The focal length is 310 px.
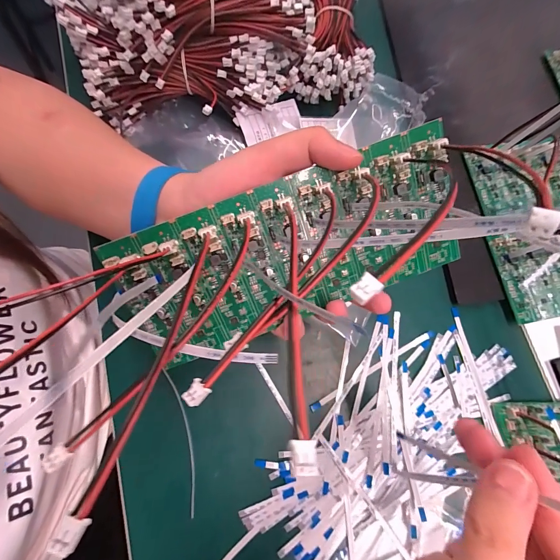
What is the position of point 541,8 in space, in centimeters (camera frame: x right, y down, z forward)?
(30.0, -31.1, 35.5)

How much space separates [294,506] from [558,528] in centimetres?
17.0

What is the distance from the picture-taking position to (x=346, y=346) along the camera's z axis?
0.261m

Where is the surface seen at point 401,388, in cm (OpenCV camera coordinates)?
(9.9, 8.8, 25.2)

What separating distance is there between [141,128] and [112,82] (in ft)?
0.137

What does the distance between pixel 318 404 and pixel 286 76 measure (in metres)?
0.282

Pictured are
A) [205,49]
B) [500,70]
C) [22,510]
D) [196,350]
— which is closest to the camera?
[196,350]

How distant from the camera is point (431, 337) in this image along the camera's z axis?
263 mm

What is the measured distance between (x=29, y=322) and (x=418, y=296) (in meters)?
0.291

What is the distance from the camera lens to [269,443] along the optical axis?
0.241 m

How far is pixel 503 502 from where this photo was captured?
0.358 feet

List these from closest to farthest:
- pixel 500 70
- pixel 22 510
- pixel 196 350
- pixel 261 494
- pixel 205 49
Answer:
pixel 196 350 < pixel 22 510 < pixel 261 494 < pixel 205 49 < pixel 500 70

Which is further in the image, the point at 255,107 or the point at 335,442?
the point at 255,107

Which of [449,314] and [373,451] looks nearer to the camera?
[373,451]

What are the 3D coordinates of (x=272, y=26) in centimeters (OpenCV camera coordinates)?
(-0.6, -20.6, 25.2)

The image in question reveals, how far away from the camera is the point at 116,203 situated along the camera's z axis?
0.632ft

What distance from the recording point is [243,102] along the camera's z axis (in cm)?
27.0

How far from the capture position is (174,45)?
246 millimetres

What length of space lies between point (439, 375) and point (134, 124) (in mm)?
345

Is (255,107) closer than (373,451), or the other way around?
(373,451)

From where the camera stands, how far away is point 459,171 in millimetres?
291

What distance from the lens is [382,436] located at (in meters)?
0.240

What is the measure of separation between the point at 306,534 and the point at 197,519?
80 mm
